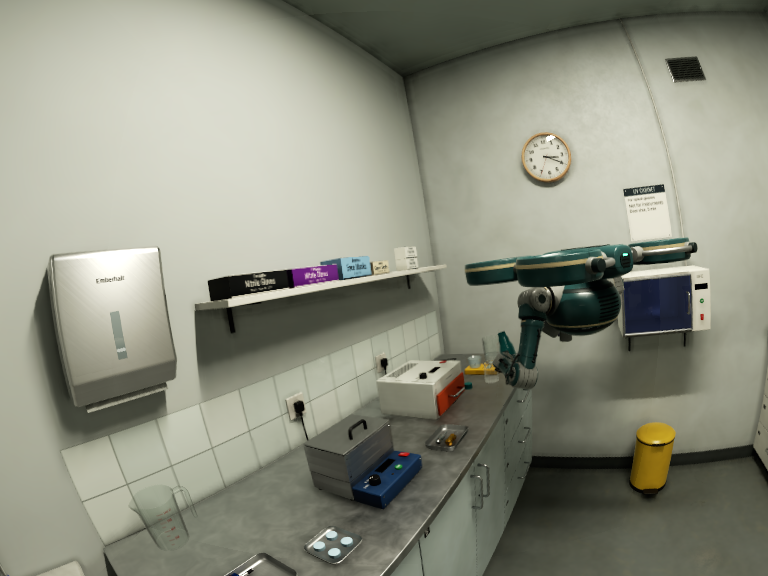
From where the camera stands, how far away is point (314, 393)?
131.1 cm

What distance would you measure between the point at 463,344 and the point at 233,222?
1.682 metres

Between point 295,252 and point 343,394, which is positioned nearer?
point 295,252

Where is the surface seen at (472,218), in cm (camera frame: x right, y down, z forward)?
(55.6, -43.7, 213.9)

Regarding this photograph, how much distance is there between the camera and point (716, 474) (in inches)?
48.61

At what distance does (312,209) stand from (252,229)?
32.8 centimetres

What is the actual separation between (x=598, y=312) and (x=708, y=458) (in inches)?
70.26

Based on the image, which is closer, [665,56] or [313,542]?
[313,542]

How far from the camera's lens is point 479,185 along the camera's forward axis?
2.085m

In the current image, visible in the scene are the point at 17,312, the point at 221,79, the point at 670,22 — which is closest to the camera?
the point at 17,312

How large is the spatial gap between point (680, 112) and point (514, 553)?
2.555 metres

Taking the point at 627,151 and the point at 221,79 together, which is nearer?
the point at 221,79

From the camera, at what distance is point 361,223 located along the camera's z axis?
1679 mm

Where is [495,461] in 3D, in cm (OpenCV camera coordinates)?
(45.6, 70.9, 127.1)

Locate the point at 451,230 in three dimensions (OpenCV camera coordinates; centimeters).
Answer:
(43.6, -37.1, 222.5)

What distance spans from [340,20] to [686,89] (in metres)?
2.031

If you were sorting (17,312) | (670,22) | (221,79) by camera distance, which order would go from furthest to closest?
(670,22), (221,79), (17,312)

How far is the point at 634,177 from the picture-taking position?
5.145 feet

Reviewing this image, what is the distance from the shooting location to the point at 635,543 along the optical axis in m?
1.087

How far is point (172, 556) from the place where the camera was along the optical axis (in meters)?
0.572

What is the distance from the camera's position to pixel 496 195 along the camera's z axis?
2.036 m

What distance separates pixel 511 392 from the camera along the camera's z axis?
1.442m

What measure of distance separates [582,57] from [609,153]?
643 mm
